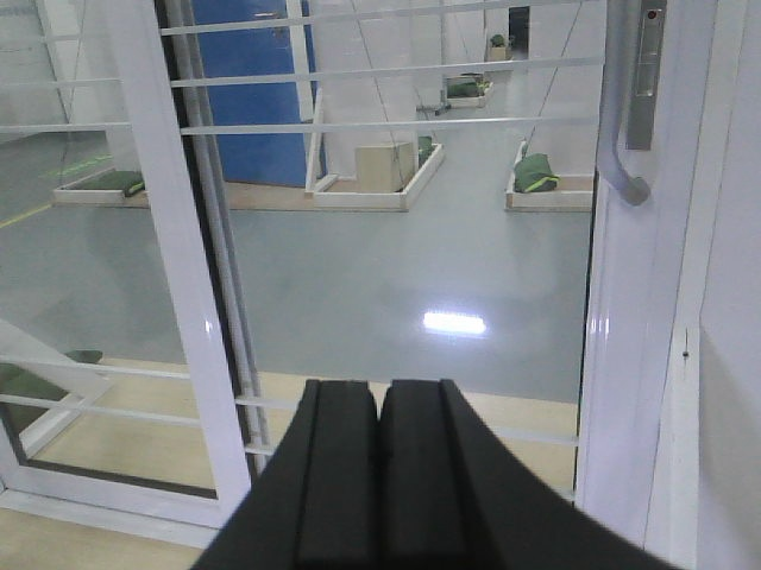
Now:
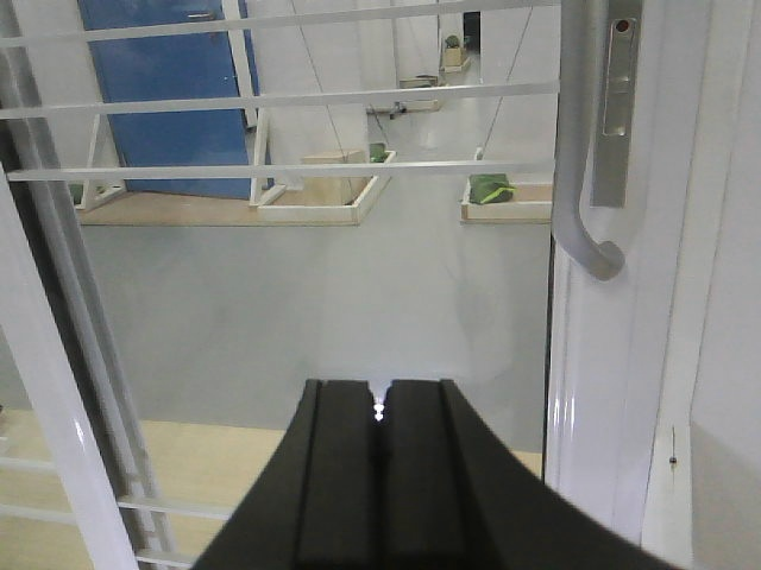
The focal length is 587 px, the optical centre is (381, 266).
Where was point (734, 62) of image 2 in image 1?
[733, 41]
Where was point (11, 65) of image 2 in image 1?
[187, 47]
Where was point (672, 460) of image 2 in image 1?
[685, 353]
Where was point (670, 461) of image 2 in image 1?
[683, 355]
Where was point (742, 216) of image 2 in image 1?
[741, 157]
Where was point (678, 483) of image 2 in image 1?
[689, 372]
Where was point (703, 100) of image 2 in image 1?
[711, 70]
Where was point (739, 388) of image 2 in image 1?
[739, 295]
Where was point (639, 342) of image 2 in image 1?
[661, 259]
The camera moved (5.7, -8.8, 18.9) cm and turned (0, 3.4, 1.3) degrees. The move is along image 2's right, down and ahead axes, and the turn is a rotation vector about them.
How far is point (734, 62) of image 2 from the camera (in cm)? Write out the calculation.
In image 1: (733, 41)
Lens distortion: small
Without the rotation = (733, 41) rotated by (0, -3.4, -1.3) degrees = (682, 41)
Parallax in x = 682 - 734 = -52 px
Pixels from centre = 682 - 381 = 301 px
Depth = (focal length * move right - pixels from centre * move ahead) / parallax = (587 * 5.7 - 301 * 18.9) / (-52) = (3345.9 - 5688.9) / (-52) = -2343 / (-52) = 45.1 cm
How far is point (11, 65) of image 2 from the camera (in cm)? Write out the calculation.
In image 1: (187, 47)
Lens distortion: small
Without the rotation = (187, 47) rotated by (0, -3.4, -1.3) degrees = (142, 47)
Parallax in x = 142 - 11 = 131 px
Pixels from centre = 142 - 381 = -239 px
Depth = (focal length * move right - pixels from centre * move ahead) / parallax = (587 * 5.7 - (-239) * 18.9) / 131 = (3345.9 - (-4517.1)) / 131 = 7863 / 131 = 60.0 cm
